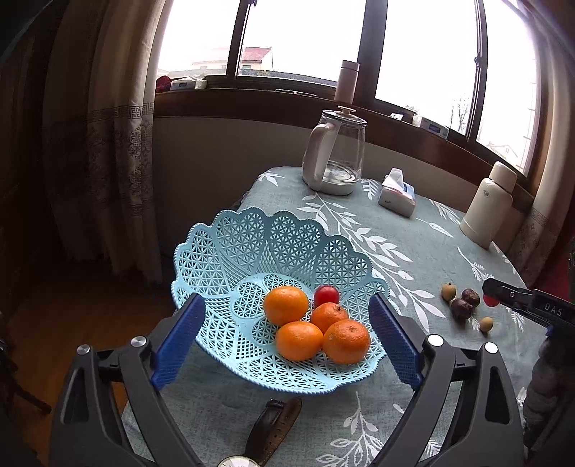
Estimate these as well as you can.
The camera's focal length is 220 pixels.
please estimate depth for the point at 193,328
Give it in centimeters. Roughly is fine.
~10 cm.

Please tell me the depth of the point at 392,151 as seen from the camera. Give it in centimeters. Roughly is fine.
~68 cm.

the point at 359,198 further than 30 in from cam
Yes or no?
No.

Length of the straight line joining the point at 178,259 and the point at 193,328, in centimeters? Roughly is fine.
~9 cm.

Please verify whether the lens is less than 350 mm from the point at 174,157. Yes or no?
No.

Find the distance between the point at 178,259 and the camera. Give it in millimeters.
~173 mm.

